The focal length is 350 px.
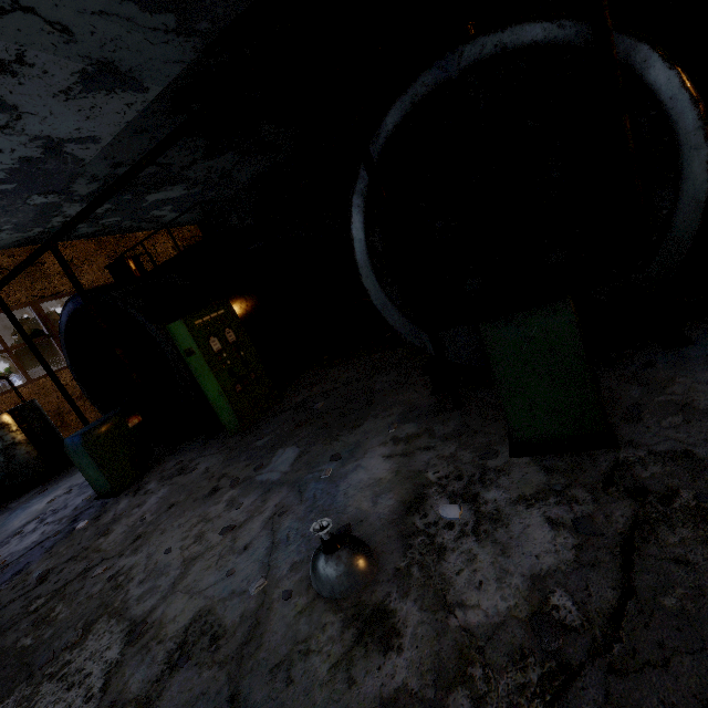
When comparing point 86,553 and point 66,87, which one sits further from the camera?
point 66,87

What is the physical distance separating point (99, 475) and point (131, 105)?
760cm

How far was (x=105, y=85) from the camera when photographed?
669 cm

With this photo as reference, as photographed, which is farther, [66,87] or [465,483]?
[66,87]

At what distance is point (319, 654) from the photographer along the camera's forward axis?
239 centimetres

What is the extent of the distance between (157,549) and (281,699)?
294 centimetres

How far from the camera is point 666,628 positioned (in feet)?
5.89

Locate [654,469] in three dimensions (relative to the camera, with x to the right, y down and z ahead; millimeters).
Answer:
(2237, 861, 2637)

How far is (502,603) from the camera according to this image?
7.27 ft

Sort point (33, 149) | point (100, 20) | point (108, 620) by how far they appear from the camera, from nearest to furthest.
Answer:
point (108, 620) → point (100, 20) → point (33, 149)

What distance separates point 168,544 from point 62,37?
24.7 feet

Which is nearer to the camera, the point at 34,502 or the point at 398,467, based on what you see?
the point at 398,467

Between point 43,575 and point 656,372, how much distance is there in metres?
8.02

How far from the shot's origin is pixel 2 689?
3270mm

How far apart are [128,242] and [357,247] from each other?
15243mm

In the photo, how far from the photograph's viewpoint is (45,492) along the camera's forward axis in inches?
345

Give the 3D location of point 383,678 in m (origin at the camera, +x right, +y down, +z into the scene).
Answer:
(0.17, 1.93, 2.10)

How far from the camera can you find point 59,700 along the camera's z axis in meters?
2.90

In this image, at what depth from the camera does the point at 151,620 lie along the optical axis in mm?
3318

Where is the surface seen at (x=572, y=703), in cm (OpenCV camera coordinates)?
(104, 166, 169)

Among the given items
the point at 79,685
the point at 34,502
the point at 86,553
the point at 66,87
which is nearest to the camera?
the point at 79,685

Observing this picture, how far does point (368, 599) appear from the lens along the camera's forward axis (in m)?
2.61

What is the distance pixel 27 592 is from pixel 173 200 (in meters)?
13.6
